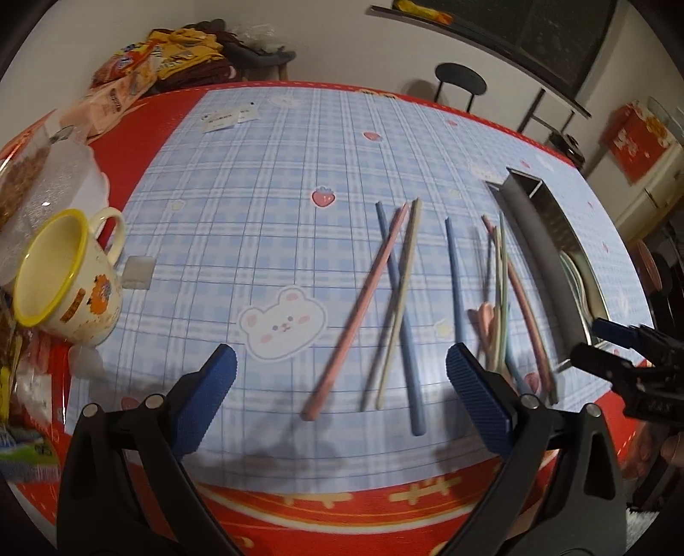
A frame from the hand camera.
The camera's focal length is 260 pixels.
Prompt: Which lies at the greater depth: pixel (154, 107) or pixel (139, 395)?
Options: pixel (139, 395) | pixel (154, 107)
Response: pixel (154, 107)

Prompt: Is pixel (297, 96) nearer to the camera than pixel (245, 452), or the other way round?
Options: pixel (245, 452) | pixel (297, 96)
Response: pixel (245, 452)

Prompt: Tell me the depth offset from pixel (312, 493) to pixel (492, 217).
Options: 3.1 inches | 14.4 inches | 31.1 inches | 6.7 inches
Response: 6.7 inches

Prompt: need distance pixel (245, 452) to pixel (340, 288)
Options: 3.6 inches | 6.0 inches | 2.1 inches | 1.3 inches
Response: 6.0 inches

Prompt: What distance is there between pixel (312, 493) and pixel (154, 107)?
Options: 25.7 inches | 17.1 inches
Response: 25.7 inches

Prompt: Need depth of pixel (340, 288) from the camera.
Options: 4.4 inches | 8.7 inches
Response: 8.7 inches

